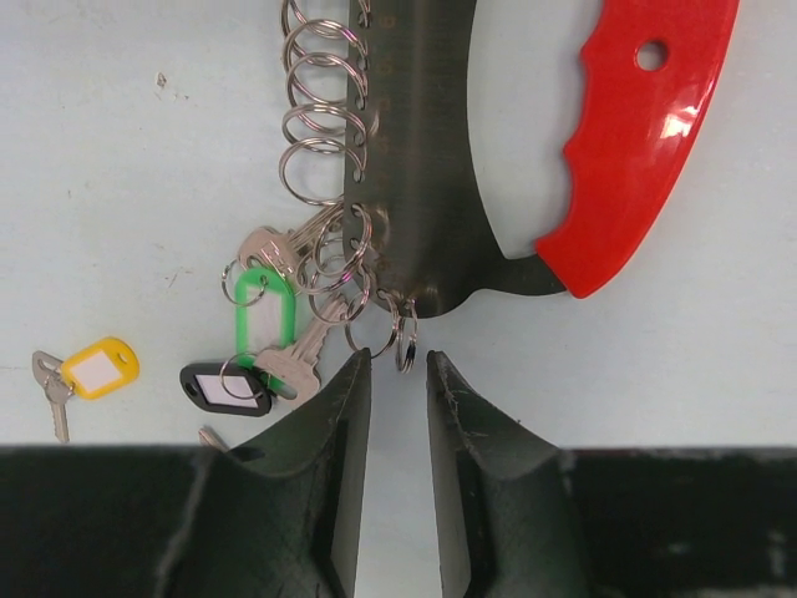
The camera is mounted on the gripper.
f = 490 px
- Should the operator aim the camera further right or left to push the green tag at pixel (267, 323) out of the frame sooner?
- right
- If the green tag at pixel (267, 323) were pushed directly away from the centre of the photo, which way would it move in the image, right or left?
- left
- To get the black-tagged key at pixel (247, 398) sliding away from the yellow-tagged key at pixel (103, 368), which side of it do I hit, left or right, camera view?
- left
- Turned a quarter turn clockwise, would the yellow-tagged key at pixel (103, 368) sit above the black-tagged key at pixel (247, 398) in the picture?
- yes
